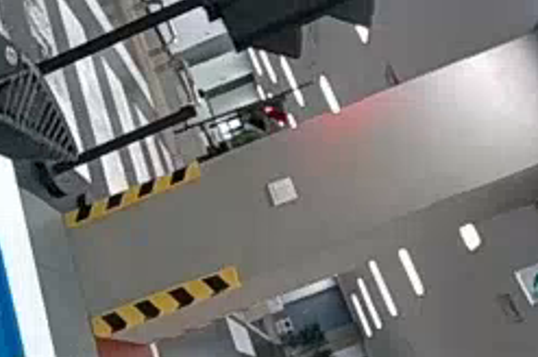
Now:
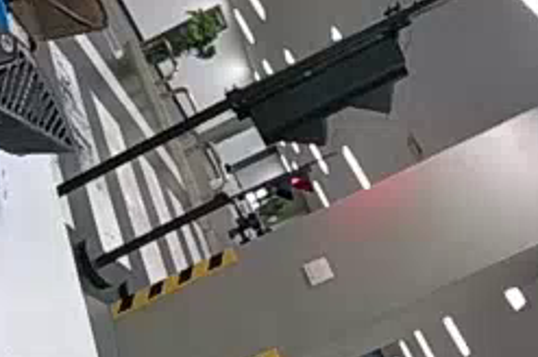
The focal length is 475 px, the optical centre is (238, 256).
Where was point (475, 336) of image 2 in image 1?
[430, 274]
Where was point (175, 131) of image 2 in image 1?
[138, 26]
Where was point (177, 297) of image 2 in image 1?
[136, 210]
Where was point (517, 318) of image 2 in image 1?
[471, 259]
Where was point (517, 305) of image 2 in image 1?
[471, 245]
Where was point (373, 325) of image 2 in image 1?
[331, 249]
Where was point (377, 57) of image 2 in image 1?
out of view
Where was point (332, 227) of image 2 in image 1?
[299, 147]
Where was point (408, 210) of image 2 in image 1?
[377, 135]
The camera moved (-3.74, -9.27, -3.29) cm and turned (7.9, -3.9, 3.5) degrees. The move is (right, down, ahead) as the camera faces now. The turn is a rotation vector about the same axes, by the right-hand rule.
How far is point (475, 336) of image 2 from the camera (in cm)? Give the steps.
Match in image 1: (430, 274)
Lens distortion: small
With the camera's turn undone = (430, 274) rotated by (-7.9, 3.9, -3.5) degrees = (475, 329)
Disparity in y = 329 − 336 = -7 px, too small to triangulate
Depth by eye ≈ 535.9 cm
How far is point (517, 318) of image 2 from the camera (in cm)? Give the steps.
Match in image 1: (471, 259)
Lens distortion: small
With the camera's turn undone = (471, 259) rotated by (-7.9, 3.9, -3.5) degrees = (517, 310)
Disparity in y = 310 − 318 = -8 px, too small to triangulate
Depth by eye ≈ 413.0 cm
